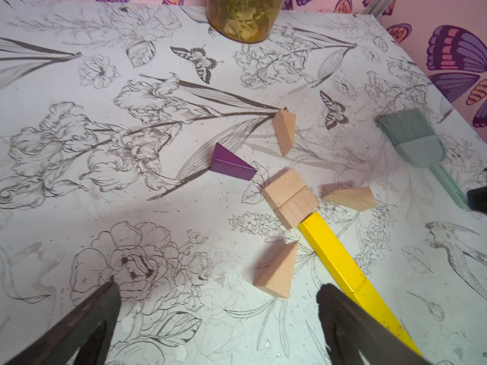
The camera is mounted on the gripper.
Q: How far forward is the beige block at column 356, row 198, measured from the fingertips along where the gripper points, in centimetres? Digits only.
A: 17.7
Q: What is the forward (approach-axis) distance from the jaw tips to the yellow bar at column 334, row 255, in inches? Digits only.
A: 4.9
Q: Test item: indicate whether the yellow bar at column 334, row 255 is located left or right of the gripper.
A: right
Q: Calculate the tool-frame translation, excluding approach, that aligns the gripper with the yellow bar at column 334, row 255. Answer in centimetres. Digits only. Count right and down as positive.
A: [14.1, 10.5]
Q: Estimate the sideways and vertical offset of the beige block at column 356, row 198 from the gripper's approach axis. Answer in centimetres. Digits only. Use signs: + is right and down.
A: [18.8, 6.2]
